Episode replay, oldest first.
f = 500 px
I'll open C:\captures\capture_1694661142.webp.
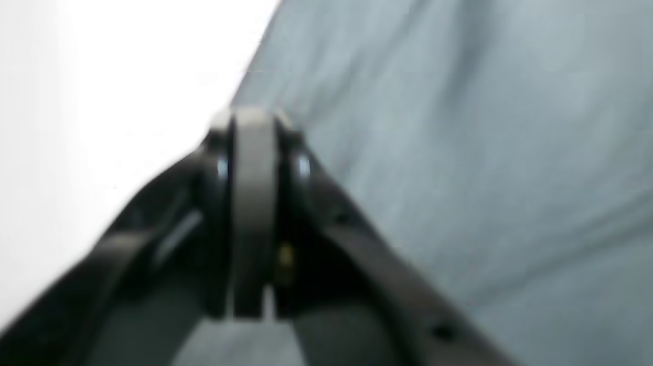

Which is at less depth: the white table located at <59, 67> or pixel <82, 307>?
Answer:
pixel <82, 307>
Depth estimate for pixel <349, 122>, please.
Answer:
25.0 centimetres
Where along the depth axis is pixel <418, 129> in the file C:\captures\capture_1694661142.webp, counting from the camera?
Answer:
25.2 centimetres
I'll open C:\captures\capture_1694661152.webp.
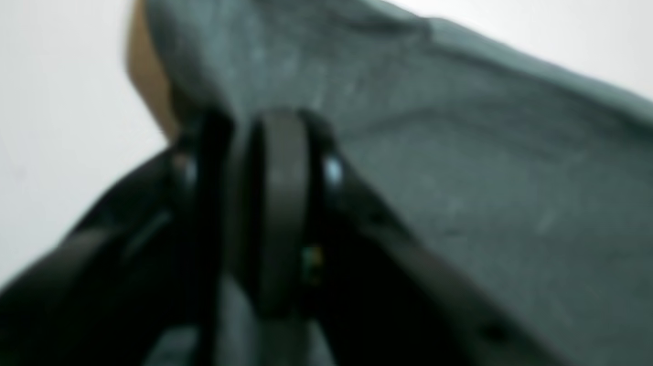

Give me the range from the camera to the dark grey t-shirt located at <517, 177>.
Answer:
13.8 centimetres
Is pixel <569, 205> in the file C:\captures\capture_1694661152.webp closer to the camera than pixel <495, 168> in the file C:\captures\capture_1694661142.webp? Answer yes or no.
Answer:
yes
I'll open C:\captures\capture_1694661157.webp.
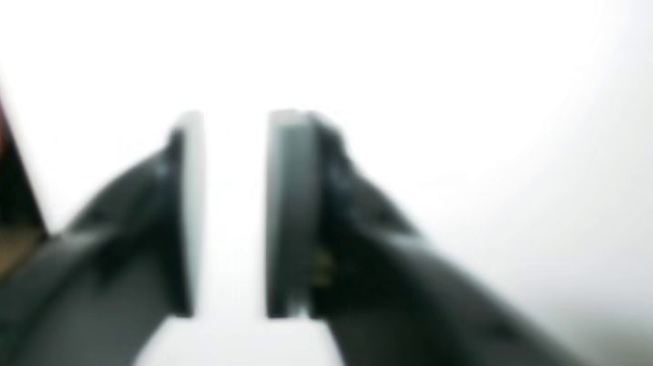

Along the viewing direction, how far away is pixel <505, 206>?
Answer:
21.6 centimetres
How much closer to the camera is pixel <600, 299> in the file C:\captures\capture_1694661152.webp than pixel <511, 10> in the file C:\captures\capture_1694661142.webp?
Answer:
12.6 centimetres
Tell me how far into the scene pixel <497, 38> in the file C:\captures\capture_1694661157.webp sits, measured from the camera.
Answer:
21.1 centimetres
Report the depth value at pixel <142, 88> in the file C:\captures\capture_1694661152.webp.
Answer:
12.2 centimetres
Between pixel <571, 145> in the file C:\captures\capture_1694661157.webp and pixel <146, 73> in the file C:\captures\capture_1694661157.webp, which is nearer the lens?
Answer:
pixel <571, 145> in the file C:\captures\capture_1694661157.webp
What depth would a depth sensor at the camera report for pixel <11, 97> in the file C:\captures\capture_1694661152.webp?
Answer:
11.6 centimetres
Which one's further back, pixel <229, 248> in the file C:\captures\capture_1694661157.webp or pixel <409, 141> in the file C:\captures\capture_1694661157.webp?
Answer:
pixel <229, 248> in the file C:\captures\capture_1694661157.webp
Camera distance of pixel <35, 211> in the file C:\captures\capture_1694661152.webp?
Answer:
11.2 centimetres
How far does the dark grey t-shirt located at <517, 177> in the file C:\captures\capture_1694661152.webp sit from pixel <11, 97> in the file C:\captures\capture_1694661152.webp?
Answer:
13.2 centimetres
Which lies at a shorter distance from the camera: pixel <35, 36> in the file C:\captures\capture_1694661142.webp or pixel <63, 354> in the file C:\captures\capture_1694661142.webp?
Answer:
pixel <63, 354> in the file C:\captures\capture_1694661142.webp
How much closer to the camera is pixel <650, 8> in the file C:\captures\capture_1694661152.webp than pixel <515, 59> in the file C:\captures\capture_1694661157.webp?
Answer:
6.0 centimetres
